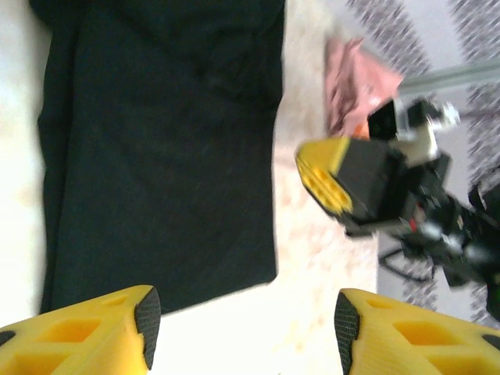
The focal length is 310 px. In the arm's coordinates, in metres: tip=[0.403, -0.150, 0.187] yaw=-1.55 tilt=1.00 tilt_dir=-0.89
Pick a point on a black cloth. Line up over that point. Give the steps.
Black cloth: pixel (162, 89)
Where the gripper would land: (48, 253)
Gap right in the picture ≈ 0.079 m
Gap up in the picture ≈ 0.134 m
Picture right, in the arm's axes = (cos(yaw), sin(yaw)) = (cos(-1.55), sin(-1.55)) = (0.021, -1.000)
Picture up, in the arm's axes = (-sin(yaw), cos(yaw)) = (1.000, 0.021)
Move = gap right · picture right + gap up · picture up = 0.079 · (0.021, -1.000) + 0.134 · (1.000, 0.021) = (0.136, -0.076) m
New position = tip + move = (0.403, -0.150) + (0.136, -0.076) = (0.539, -0.226) m
Length of the move = √(0.136² + (-0.076)²) = 0.156 m
Lined up before moving (within 0.02 m)? 0.156 ≥ 0.02, so no
